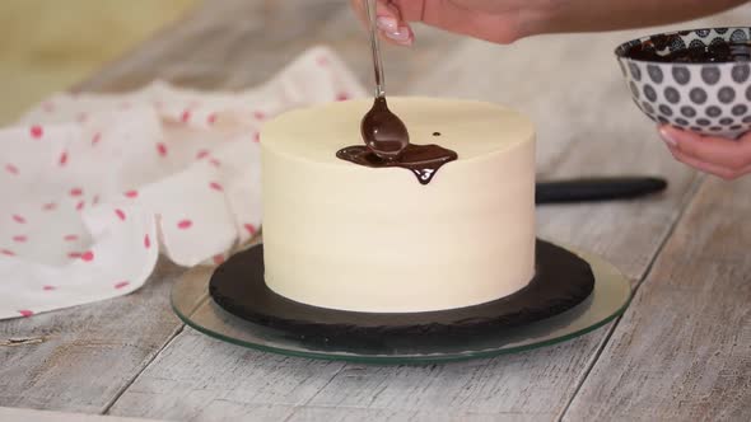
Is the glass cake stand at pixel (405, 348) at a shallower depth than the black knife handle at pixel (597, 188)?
Yes
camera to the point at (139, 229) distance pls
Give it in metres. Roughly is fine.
Its depth is about 1.45m.
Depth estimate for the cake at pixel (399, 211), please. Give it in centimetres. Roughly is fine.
Its depth is about 121cm.
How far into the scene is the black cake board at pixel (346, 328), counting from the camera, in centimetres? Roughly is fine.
Depth: 121cm.
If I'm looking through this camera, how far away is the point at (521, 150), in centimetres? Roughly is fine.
It's about 125cm away.
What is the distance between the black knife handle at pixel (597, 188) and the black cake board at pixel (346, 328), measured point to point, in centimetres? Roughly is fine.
Around 44cm.
